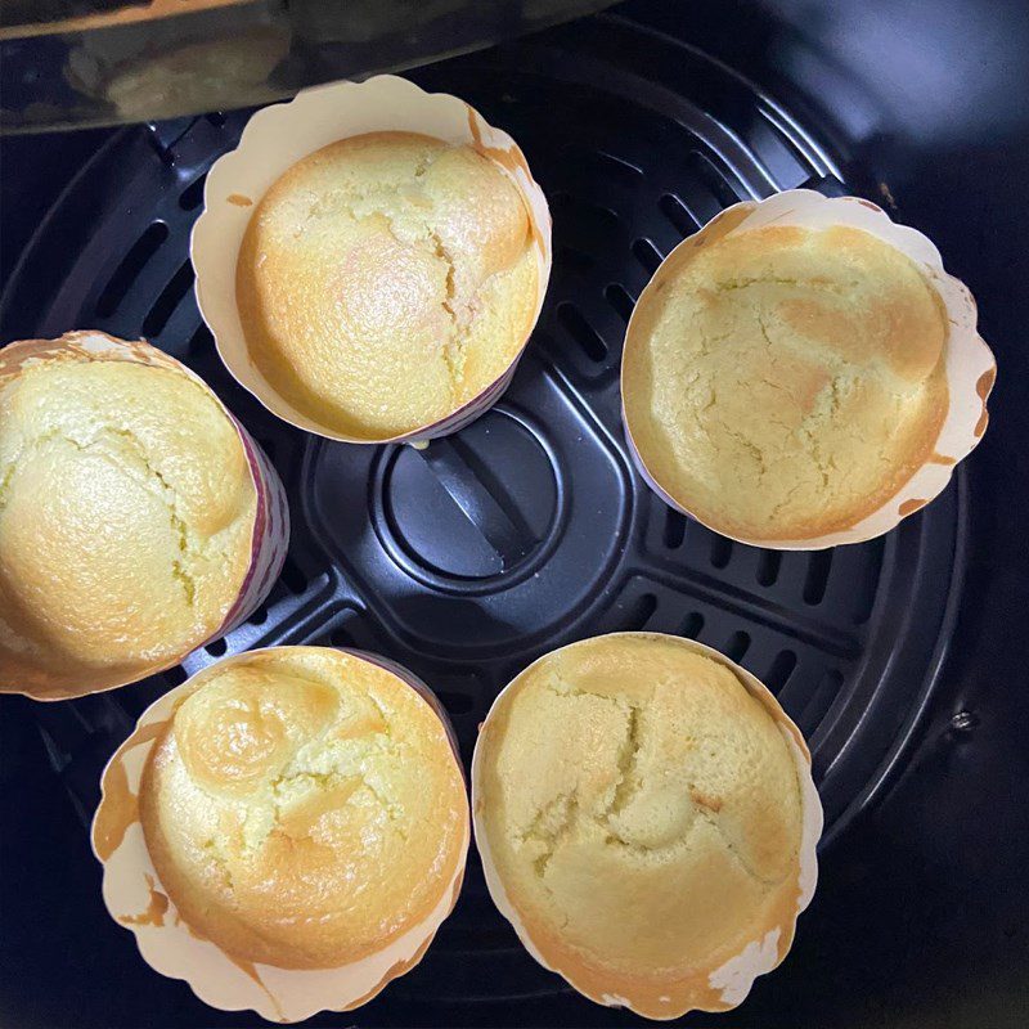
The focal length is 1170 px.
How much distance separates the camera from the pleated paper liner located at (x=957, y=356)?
8.6 in
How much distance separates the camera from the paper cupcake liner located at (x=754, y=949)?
8.1 in
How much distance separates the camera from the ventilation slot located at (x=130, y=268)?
9.4 in
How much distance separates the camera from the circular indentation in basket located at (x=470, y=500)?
9.2 in
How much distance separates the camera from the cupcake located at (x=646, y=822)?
8.2 in
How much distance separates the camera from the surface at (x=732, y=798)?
8.2 in
